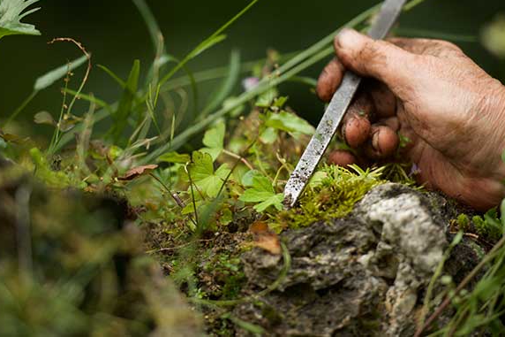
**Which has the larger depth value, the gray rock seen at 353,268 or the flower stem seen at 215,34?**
the flower stem

